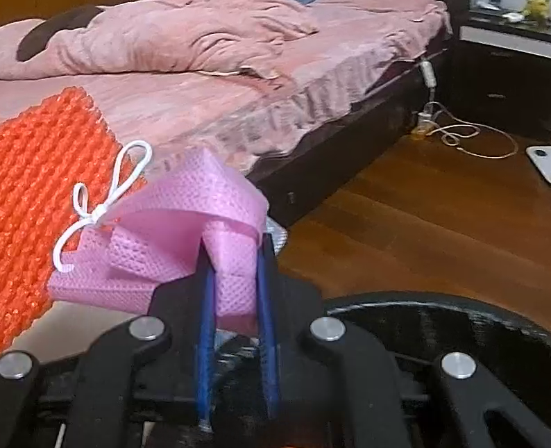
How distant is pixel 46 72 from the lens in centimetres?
118.0

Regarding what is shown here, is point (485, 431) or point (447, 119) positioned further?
point (447, 119)

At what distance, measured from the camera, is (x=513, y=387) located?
1.008ft

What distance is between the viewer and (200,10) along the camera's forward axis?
107.7cm

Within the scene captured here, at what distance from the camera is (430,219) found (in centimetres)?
126.2

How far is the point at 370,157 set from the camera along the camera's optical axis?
151.6cm

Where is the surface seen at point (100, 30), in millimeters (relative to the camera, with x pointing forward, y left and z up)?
(1133, 537, 582)

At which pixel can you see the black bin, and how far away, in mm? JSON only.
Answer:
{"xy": [546, 356], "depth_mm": 286}

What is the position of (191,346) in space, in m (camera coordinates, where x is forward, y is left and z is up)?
(0.082, 0.016, -0.025)

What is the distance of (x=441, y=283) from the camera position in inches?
41.61

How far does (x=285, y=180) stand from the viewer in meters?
1.133

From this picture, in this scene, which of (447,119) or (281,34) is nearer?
(281,34)

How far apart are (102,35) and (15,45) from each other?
0.546 meters

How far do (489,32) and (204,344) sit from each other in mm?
1830

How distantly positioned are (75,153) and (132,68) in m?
1.059

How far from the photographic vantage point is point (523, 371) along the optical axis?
30.1 centimetres

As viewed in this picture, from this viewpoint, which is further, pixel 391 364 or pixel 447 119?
pixel 447 119

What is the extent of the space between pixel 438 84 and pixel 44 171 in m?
1.799

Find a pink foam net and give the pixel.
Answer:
[187, 238]
